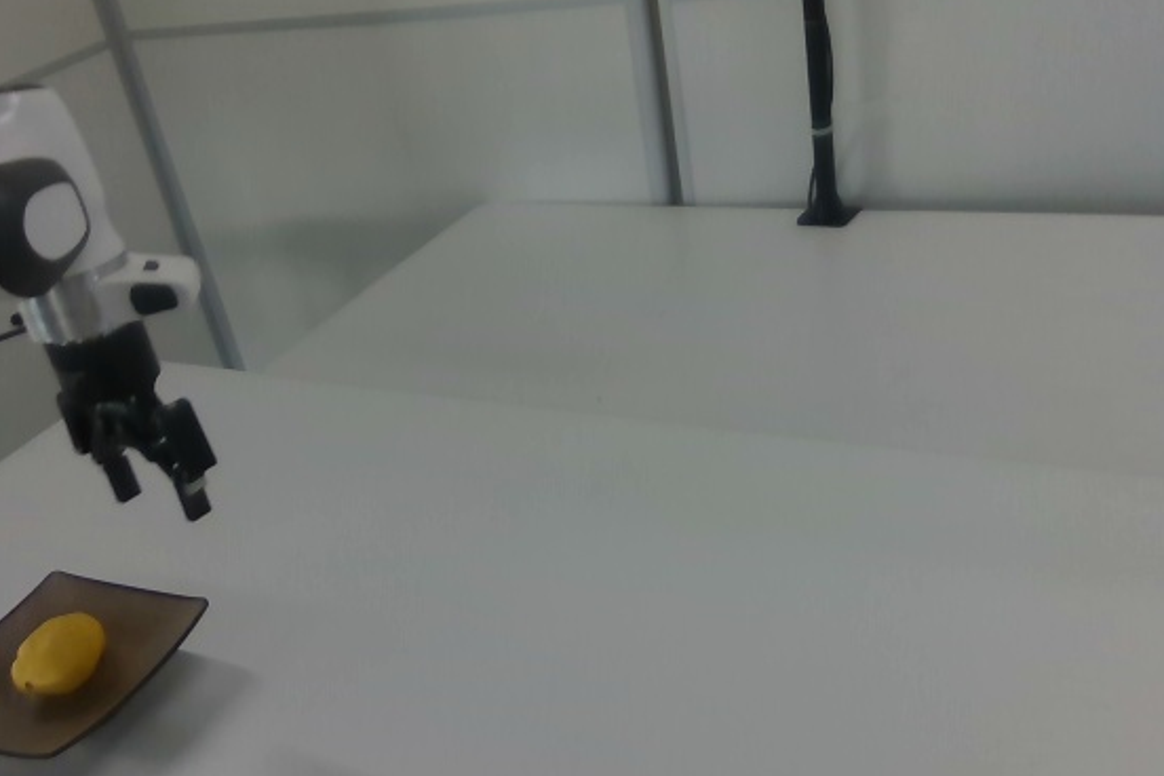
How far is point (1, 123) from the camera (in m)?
0.863
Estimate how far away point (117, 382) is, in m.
0.976
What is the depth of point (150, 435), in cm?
100.9
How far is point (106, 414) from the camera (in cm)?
102.1
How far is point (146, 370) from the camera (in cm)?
99.2
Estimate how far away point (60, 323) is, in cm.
94.0
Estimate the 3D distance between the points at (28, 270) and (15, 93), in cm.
13.4
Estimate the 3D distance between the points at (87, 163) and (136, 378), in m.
0.163
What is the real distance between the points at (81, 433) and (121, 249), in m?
0.181
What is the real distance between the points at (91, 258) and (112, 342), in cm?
6.7
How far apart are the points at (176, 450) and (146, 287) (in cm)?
12.6
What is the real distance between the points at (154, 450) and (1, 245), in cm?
22.9
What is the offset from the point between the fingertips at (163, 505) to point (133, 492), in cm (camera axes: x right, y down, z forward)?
-3.3, -1.0, 2.6
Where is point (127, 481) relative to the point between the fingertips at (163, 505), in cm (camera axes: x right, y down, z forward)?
-3.6, -1.9, 1.9
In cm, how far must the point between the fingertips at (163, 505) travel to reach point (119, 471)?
5.1
